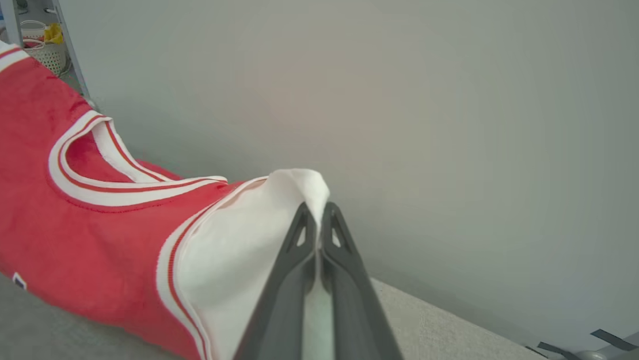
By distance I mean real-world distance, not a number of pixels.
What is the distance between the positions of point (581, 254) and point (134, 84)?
0.790m

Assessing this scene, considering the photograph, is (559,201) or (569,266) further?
(569,266)

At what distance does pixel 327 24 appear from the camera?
1.106ft

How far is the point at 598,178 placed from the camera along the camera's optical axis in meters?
0.316

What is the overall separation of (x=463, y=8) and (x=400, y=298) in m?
0.306

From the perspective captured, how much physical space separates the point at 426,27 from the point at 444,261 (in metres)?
0.354

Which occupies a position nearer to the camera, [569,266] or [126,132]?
[569,266]

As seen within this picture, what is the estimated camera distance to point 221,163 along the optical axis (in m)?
0.560

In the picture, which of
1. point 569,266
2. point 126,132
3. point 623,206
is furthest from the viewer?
point 126,132

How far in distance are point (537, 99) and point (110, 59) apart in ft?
2.268

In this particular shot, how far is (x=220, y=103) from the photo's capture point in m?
0.474

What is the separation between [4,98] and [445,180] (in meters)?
0.479

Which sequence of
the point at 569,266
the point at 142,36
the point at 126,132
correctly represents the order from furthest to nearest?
the point at 126,132
the point at 142,36
the point at 569,266

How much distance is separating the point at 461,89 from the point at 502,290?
1.118 ft

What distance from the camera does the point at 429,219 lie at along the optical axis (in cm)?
44.0

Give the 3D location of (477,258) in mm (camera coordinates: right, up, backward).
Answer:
(246, -122, -445)

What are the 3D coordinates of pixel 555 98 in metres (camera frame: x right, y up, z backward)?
(0.240, 0.083, -0.290)

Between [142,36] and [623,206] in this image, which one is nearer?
[623,206]

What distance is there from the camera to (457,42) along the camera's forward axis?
0.296 meters

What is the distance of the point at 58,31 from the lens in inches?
21.53

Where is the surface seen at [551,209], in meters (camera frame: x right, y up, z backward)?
(0.291, -0.038, -0.359)

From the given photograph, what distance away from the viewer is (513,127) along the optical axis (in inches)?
12.65

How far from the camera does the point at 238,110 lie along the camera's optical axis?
46.7 centimetres
